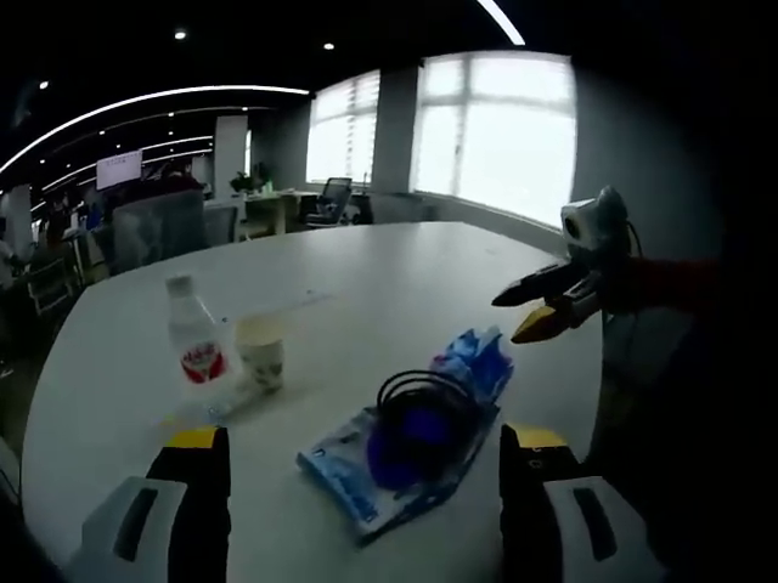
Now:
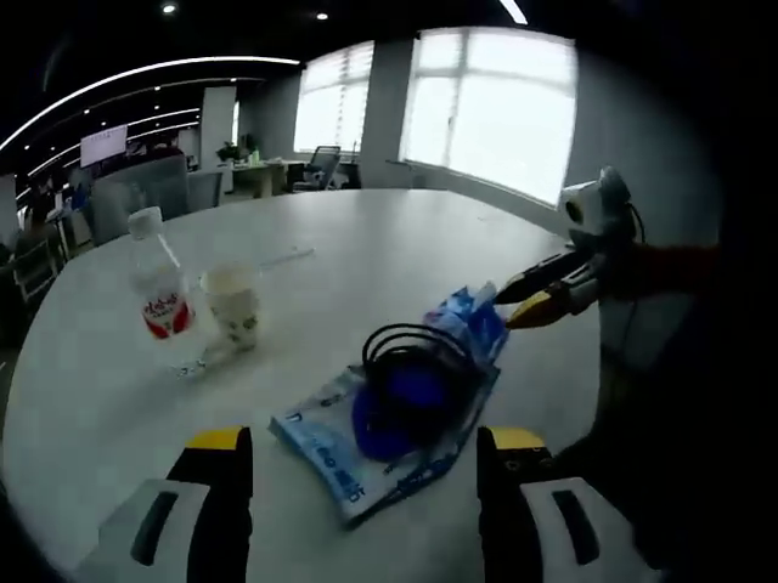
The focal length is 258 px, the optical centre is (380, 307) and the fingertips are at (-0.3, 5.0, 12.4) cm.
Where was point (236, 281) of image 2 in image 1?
[267, 331]
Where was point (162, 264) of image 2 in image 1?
[198, 318]
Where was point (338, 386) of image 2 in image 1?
[355, 426]
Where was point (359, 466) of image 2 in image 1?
[373, 492]
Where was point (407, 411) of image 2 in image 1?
[416, 446]
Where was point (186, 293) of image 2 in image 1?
[220, 343]
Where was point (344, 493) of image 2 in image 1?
[361, 515]
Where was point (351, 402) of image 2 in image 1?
[367, 439]
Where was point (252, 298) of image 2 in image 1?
[282, 347]
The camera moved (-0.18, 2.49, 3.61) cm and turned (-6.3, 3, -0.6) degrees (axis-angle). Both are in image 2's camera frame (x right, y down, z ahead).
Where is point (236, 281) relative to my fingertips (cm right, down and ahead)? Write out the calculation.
Same point in image 1: (267, 331)
Lens distortion: too large to triangulate
Depth ~ 26.9 cm
Right of the camera ~ -16.9 cm
Down from the camera ~ -3.1 cm
Offset = (right, down, depth) - fingertips = (-16.9, -3.1, 26.9) - (-0.3, 5.0, 12.4) = (-16.6, -8.1, 14.5) cm
Between the fingers? no
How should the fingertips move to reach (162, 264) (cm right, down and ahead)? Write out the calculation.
Same point in image 1: (198, 318)
Lens distortion: too large to triangulate
Depth ~ 16.0 cm
Right of the camera ~ -18.7 cm
Down from the camera ~ -3.7 cm
Offset = (right, down, depth) - fingertips = (-18.7, -3.7, 16.0) - (-0.3, 5.0, 12.4) = (-18.4, -8.7, 3.6) cm
Between the fingers? no
